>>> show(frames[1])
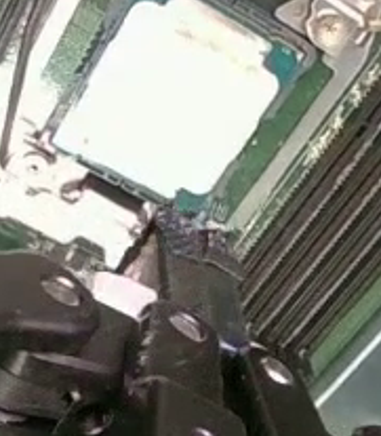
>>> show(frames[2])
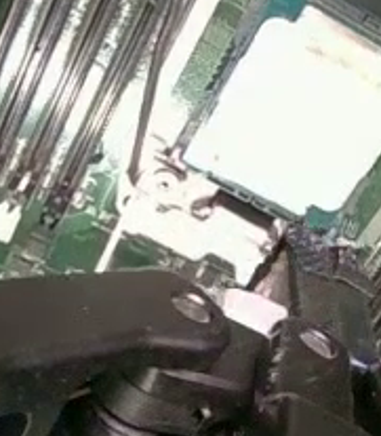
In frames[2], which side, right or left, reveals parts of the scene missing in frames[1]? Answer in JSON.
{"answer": "left"}
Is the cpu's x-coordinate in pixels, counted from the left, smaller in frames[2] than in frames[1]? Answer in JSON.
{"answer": "no"}
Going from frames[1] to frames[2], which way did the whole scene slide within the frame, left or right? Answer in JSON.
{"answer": "right"}
